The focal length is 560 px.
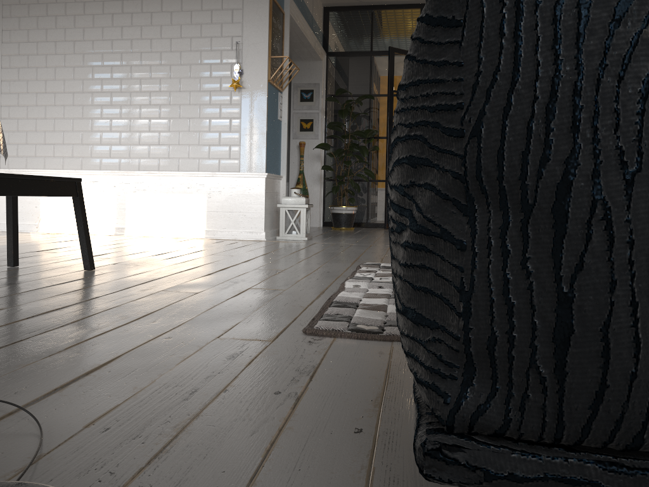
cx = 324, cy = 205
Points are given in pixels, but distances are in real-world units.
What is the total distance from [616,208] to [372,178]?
6.77 m

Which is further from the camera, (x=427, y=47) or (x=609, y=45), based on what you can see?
(x=427, y=47)

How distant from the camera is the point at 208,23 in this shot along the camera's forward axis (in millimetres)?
4997

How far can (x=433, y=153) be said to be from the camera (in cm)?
46

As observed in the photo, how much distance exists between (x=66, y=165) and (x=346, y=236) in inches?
109

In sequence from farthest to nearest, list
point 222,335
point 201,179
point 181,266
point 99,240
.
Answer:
point 201,179
point 99,240
point 181,266
point 222,335

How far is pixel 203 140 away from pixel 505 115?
15.7 ft

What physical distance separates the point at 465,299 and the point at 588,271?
88 millimetres

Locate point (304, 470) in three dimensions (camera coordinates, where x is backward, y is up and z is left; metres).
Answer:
(-0.79, -0.37, 0.03)

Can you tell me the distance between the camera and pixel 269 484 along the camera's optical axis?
0.75m

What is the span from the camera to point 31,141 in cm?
529

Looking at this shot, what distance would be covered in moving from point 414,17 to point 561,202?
7.59 metres

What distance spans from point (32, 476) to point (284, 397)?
451 mm

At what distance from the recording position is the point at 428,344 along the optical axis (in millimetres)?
452

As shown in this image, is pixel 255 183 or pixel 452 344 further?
pixel 255 183

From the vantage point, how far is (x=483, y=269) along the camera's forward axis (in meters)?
0.41

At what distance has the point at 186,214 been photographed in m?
5.07

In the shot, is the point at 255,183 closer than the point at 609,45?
No

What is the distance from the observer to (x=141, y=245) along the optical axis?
425 cm

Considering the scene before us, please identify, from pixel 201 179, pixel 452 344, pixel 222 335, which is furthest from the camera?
pixel 201 179

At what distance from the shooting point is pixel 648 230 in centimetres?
36

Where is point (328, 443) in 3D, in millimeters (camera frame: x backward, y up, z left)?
(-881, -374, -6)

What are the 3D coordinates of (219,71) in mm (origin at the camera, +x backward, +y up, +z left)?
(-4977, 1181, 931)
